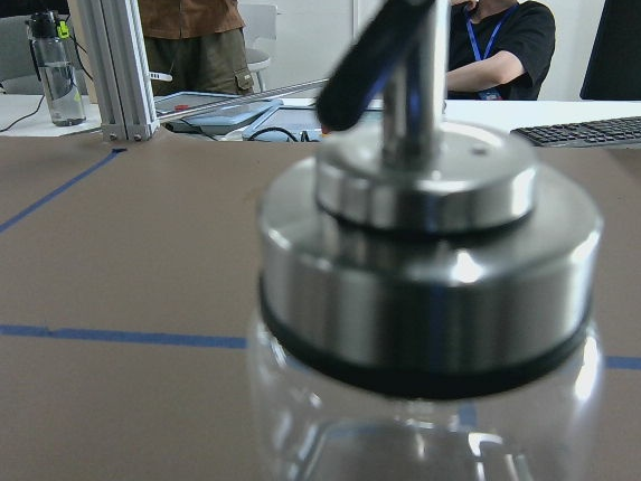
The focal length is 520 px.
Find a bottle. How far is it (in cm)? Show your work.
Location: (56, 69)
Edge pixels: (43, 12), (67, 125)
Span in pixels = √((67 - 43)² + (125 - 12)²) = 116 px
Actual span ≈ 23.4 cm
Distance = focal length · actual span / span in pixels = 520 · 23.4 / 116 = 104.9 cm
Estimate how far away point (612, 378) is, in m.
0.292
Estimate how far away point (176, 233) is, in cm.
45.3
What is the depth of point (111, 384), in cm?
28.9
